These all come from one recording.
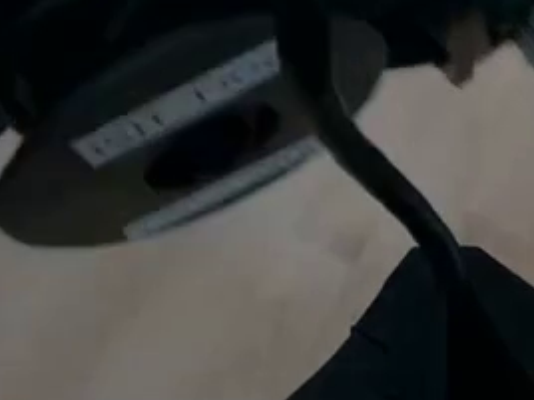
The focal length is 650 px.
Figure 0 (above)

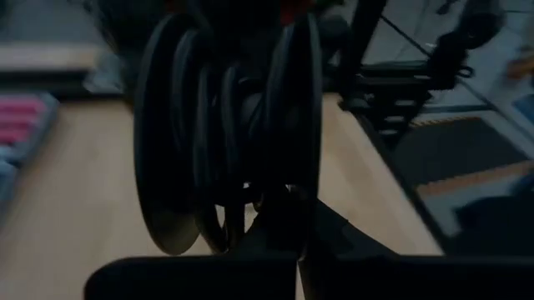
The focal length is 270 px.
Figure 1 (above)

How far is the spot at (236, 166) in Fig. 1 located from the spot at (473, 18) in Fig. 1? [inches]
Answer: 23.0 in
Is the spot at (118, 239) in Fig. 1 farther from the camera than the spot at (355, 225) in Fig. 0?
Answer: no
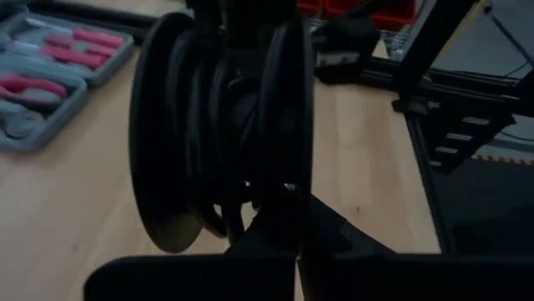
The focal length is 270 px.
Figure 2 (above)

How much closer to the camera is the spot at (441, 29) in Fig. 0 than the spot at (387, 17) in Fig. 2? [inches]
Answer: 58.5 in
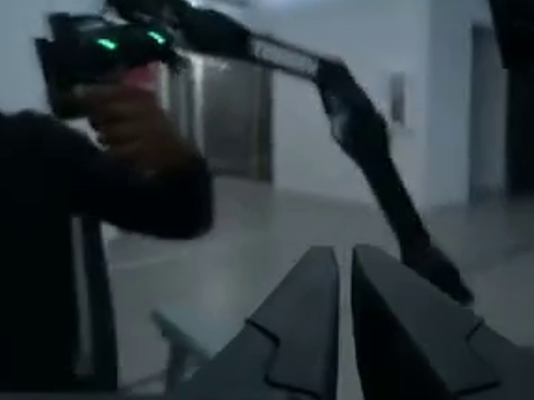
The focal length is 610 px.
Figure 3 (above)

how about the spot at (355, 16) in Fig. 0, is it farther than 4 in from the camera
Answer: yes
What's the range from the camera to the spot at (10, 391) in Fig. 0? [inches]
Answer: 12.9 in
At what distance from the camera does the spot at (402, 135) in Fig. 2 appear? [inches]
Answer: 16.4 in
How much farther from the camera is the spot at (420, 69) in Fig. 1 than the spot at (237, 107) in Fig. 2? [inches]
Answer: 18.9 in
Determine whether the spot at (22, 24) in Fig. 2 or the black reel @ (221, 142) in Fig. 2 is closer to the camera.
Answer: the black reel @ (221, 142) in Fig. 2
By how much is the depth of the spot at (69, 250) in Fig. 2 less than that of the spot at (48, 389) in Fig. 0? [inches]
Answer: 2.7 in
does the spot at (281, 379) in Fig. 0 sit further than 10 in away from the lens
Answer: yes
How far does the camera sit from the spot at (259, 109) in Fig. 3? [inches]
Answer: 218.2 in
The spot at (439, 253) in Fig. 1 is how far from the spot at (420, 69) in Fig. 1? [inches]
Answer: 16.4 in
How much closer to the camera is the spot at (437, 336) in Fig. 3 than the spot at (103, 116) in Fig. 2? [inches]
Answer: 11.8 in
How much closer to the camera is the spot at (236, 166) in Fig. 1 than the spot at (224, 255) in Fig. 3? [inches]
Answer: 152.4 in
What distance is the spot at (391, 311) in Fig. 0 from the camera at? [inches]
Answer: 3.0 in
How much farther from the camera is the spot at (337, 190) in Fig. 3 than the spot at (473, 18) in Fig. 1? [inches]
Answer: 195.9 in
